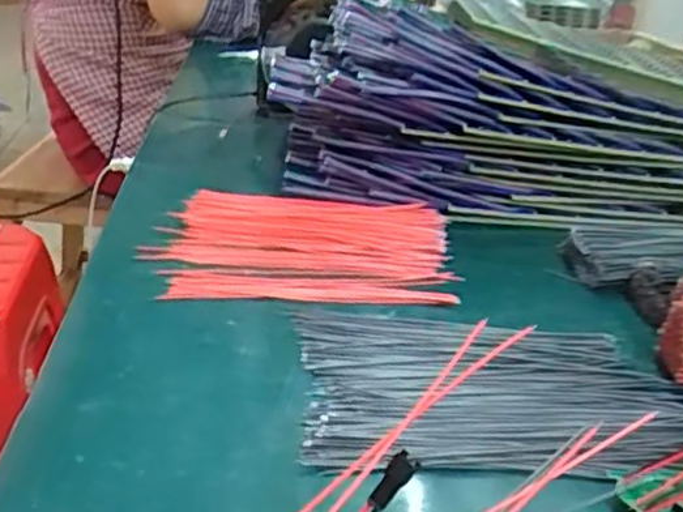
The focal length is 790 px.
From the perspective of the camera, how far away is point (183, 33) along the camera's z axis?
3.610ft

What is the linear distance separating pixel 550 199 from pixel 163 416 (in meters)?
0.348

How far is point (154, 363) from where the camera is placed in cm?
40.6

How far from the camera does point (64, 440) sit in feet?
1.134

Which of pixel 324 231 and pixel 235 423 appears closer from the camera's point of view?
pixel 235 423

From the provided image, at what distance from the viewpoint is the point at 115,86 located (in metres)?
1.129

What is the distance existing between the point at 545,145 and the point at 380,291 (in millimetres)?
176

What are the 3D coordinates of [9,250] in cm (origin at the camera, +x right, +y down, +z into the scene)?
(-42.2, -0.7, 98.2)

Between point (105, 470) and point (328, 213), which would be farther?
point (328, 213)

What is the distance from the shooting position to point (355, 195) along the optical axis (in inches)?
23.81

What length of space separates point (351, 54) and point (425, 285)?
0.193 meters

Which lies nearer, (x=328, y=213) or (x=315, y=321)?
(x=315, y=321)

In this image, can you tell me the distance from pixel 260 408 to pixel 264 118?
45.0 centimetres

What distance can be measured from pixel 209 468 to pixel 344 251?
0.224m

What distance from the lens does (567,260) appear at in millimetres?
551

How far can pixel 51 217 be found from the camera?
4.240ft

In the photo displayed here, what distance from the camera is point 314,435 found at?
362 millimetres

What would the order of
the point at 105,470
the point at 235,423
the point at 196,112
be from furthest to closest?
the point at 196,112, the point at 235,423, the point at 105,470

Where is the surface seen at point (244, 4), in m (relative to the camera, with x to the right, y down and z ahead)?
(-0.129, -0.335, 1.045)

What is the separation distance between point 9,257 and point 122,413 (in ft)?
2.217

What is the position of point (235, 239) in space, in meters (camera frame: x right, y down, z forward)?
(-0.072, -0.011, 0.532)

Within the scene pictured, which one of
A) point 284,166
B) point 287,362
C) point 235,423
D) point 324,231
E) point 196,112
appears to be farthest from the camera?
point 196,112

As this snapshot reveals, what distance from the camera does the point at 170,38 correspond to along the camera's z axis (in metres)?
1.121
